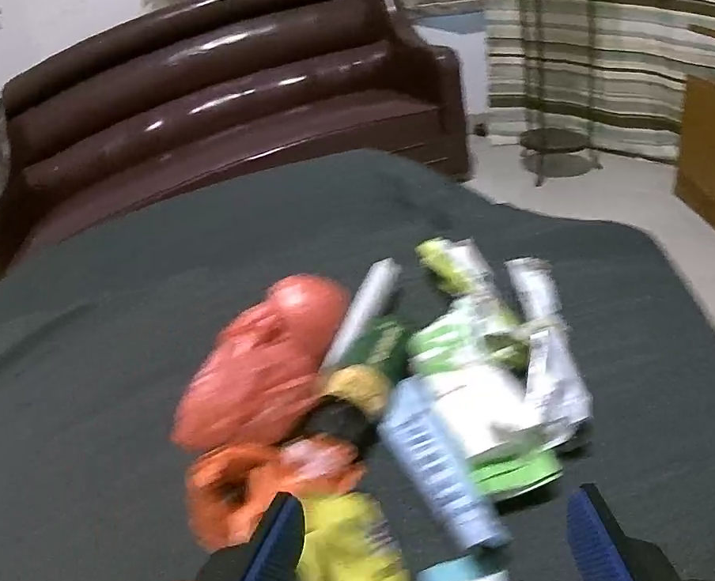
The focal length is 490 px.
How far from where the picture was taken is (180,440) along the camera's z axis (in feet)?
0.567

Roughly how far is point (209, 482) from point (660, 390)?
0.180 m

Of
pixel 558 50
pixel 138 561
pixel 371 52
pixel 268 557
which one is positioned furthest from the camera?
pixel 371 52

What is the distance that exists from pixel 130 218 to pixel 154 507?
0.451 m

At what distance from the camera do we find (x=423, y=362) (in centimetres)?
18.8

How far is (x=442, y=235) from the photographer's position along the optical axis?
0.316 m

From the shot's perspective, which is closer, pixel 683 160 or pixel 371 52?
pixel 683 160

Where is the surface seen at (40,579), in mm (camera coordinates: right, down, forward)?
(-154, 119, 159)

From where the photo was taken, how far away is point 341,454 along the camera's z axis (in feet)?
0.533

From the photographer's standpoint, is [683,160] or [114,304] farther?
[683,160]

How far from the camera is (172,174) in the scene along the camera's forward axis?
63.40 inches

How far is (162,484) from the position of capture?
0.629 feet

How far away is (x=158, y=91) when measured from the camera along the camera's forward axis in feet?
5.967

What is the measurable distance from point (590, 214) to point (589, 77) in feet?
2.162

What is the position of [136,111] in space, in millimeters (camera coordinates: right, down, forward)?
(-954, -789, 1829)

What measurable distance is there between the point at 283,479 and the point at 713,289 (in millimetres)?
1322

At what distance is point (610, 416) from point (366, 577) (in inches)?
4.53

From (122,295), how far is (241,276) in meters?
0.107

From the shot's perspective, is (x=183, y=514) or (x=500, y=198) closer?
(x=183, y=514)

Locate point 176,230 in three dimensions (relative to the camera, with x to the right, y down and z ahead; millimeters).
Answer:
(-184, -66, 470)

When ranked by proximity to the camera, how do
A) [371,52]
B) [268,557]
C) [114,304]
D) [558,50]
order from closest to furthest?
[268,557], [114,304], [558,50], [371,52]

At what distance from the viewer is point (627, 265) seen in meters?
0.249

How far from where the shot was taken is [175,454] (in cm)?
20.5
